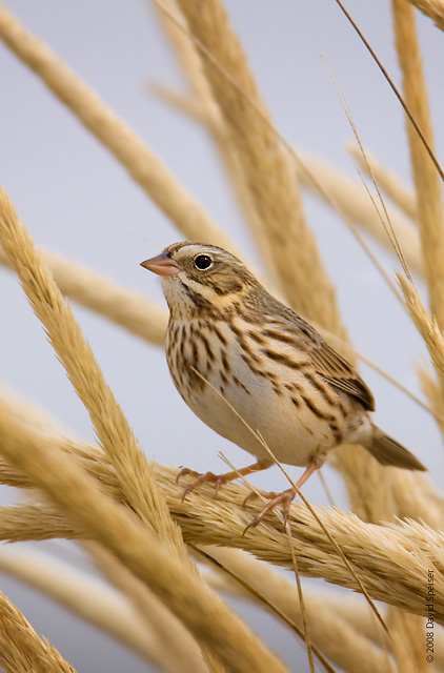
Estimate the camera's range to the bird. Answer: about 430mm
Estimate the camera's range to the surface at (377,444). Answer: about 485mm
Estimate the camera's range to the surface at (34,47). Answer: about 435mm
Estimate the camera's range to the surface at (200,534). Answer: about 341mm
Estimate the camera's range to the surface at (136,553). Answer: about 254mm
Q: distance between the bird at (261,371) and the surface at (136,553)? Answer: about 182mm
